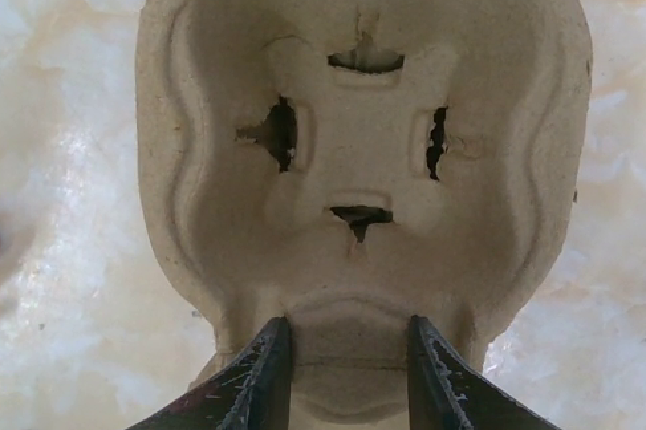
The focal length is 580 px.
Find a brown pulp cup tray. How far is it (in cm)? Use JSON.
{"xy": [362, 100], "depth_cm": 17.2}
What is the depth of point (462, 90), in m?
0.163
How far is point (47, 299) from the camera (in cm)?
23.2
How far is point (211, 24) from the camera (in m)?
0.135
